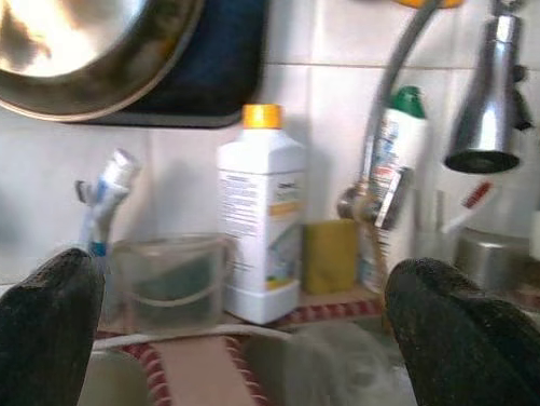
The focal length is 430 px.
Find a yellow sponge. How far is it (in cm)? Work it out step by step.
Position in the image: (330, 241)
Edge pixels: (330, 221), (330, 292)
Size in pixels = 292 - 221 = 71 px
Real size ~ 8.9 cm
Depth = focal length * real size / size in pixels = 430 * 8.9 / 71 = 53.9 cm
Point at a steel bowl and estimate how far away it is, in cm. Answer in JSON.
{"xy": [64, 59], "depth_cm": 37.7}
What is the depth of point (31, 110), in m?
0.425
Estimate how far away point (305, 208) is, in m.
0.553
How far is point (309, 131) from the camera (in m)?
0.528
